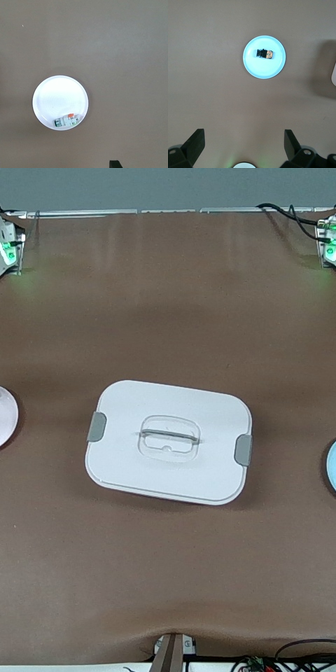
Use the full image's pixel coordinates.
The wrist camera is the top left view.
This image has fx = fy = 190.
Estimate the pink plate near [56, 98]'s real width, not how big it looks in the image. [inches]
about 7 in
